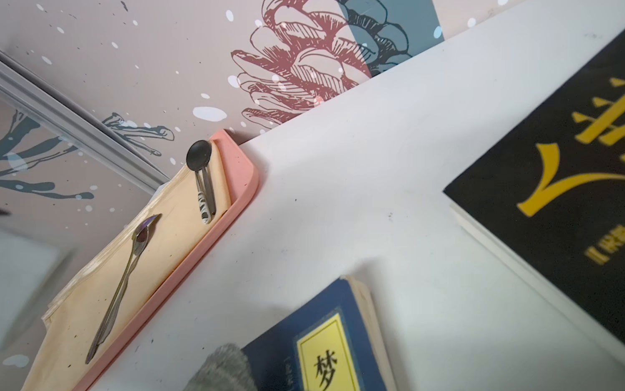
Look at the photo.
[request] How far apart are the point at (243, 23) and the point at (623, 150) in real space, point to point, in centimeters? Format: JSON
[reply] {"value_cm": 28.4}
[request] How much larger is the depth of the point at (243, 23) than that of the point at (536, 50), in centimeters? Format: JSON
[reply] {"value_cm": 11.5}
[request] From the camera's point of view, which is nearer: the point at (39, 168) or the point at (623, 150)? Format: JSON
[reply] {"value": "point at (623, 150)"}
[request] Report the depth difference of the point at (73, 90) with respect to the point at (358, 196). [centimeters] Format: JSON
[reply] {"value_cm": 27.8}
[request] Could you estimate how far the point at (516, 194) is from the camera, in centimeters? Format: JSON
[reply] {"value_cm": 9.7}
